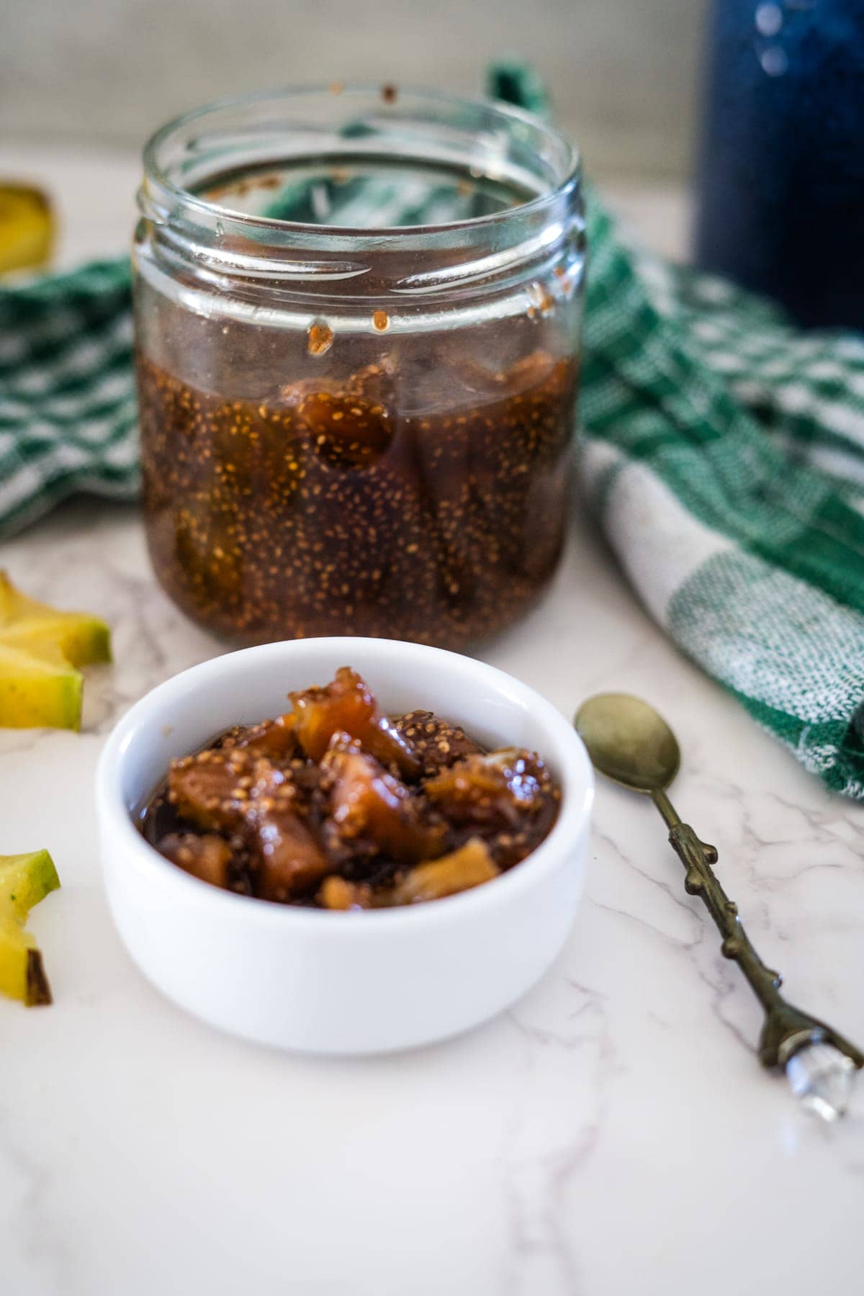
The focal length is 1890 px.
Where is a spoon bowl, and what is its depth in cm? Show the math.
Location: (628, 741)
Edges: (583, 703), (671, 780)
Span in the image = sqrt((671 - 583)^2 + (780 - 703)^2) = 117 px
Actual span: about 2.2 cm
Depth = focal length * actual span / span in the image = 1890 * 2.2 / 117 = 35.5 cm
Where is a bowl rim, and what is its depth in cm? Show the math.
Location: (333, 919)
Edges: (96, 790), (593, 790)
Span in the image = 593 - 96 = 497 px
Actual span: about 7.7 cm
Depth = focal length * actual span / span in the image = 1890 * 7.7 / 497 = 29.3 cm
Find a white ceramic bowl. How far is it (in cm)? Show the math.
Location: (322, 945)
Edges: (100, 844), (582, 887)
Span in the image = sqrt((582 - 100)^2 + (887 - 844)^2) = 484 px
Actual span: about 7.4 cm
Depth = focal length * actual span / span in the image = 1890 * 7.4 / 484 = 28.9 cm
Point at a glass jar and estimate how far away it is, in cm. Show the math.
Location: (355, 362)
Edges: (348, 630), (367, 90)
Span in the image = sqrt((367 - 348)^2 + (630 - 90)^2) = 540 px
Actual span: about 10.2 cm
Depth = focal length * actual span / span in the image = 1890 * 10.2 / 540 = 35.7 cm
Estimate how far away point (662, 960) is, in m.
0.317
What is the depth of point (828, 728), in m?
0.350
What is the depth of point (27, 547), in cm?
42.8
